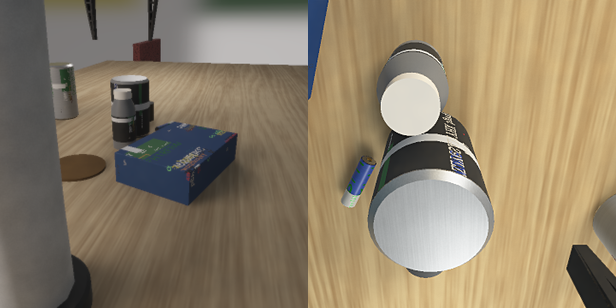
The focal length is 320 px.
Please tell me the depth of the battery near (358, 182) as seen from the camera. (in centimeters)
=> 27.2 cm.
Taking 6.4 cm as the threshold, is the bottle near (413, 88) beyond it from the camera?
=> Yes.
Is the can near (430, 199) more distant from the camera than 26 cm?
=> No.
